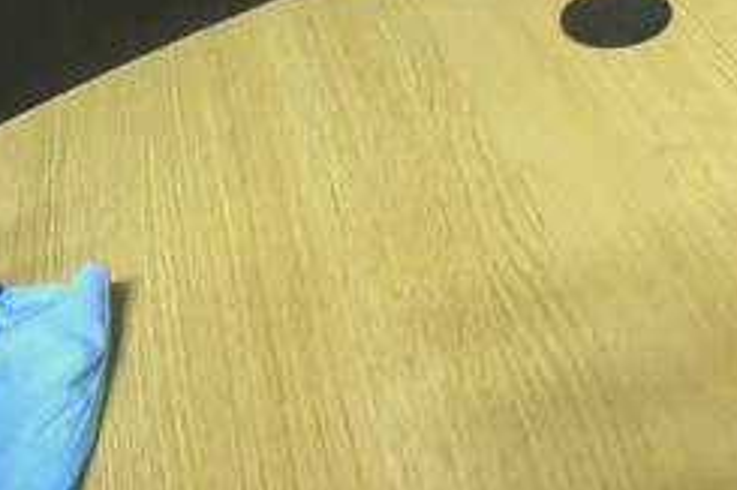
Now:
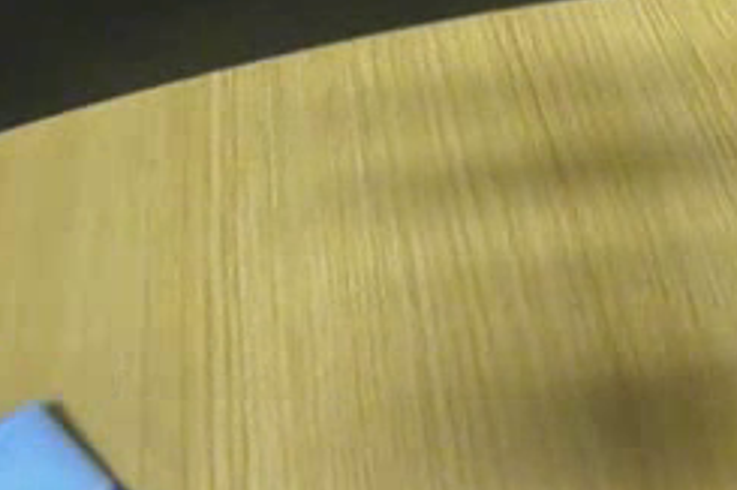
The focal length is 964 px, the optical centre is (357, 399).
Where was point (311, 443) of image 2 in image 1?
[84, 245]
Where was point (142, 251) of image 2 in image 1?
[9, 191]
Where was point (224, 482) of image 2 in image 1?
[43, 273]
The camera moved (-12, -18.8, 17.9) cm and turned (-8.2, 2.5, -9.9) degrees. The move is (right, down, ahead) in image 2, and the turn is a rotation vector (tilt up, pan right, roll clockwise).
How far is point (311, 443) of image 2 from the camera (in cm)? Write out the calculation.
In image 1: (84, 245)
Lens distortion: too large to triangulate
Estimated depth: about 25.6 cm
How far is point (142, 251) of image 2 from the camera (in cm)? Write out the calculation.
In image 1: (9, 191)
Lens distortion: too large to triangulate
Estimated depth: about 30.6 cm
